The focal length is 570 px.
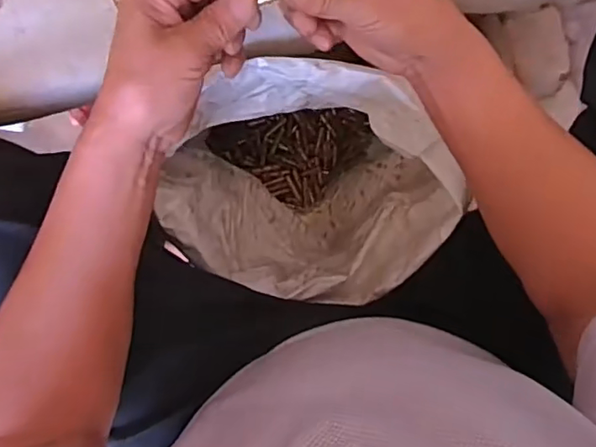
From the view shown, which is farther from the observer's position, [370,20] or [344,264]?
[344,264]

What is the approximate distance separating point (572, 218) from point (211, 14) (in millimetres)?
286

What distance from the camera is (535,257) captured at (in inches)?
16.74

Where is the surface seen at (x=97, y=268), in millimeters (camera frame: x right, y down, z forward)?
(-133, 30, 376)

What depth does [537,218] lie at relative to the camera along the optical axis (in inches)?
16.38

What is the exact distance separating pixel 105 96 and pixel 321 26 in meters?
0.153

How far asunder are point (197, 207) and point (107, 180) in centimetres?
19.2

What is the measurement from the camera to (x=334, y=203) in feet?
2.607

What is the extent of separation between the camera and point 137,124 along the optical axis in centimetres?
35.9

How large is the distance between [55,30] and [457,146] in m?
0.342

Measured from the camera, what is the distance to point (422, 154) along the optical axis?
50.4cm

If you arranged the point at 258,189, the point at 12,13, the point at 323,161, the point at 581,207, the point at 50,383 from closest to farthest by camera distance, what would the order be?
the point at 50,383
the point at 581,207
the point at 12,13
the point at 258,189
the point at 323,161

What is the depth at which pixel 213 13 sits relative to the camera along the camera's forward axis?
1.208 feet

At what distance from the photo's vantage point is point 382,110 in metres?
0.513

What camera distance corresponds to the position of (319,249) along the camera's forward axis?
0.721 metres

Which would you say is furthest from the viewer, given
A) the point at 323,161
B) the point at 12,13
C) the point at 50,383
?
the point at 323,161

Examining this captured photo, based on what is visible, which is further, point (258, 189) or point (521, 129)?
point (258, 189)

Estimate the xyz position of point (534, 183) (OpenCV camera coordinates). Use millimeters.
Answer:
(172, -29, 411)

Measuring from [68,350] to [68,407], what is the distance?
3.7 centimetres

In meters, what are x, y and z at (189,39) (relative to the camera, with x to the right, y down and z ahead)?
(-0.067, -0.114, 0.350)

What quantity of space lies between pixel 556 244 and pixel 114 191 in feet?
1.029

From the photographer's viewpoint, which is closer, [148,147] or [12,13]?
[148,147]

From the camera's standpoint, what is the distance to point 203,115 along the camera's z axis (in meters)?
0.495
